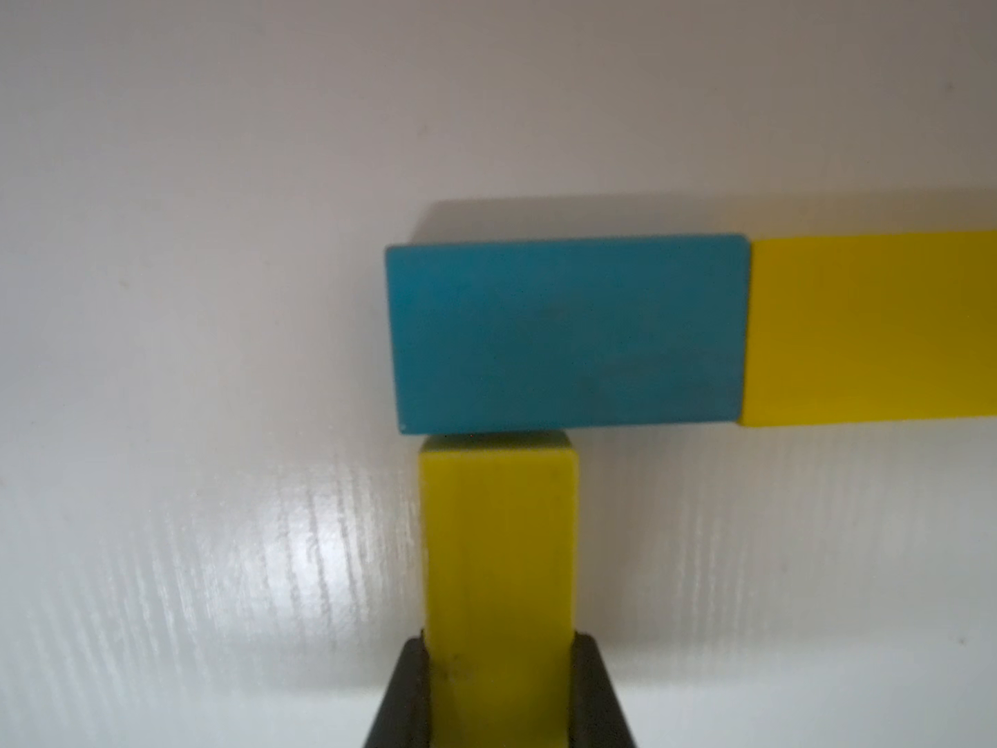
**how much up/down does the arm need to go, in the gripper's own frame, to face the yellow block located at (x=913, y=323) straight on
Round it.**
Up by 6 cm.

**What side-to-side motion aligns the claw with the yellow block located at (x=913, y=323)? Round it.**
Right by 7 cm.

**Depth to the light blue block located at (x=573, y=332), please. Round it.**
Approx. 8 cm.

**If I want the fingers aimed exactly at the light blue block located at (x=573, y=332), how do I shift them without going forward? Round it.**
Right by 1 cm, up by 6 cm.

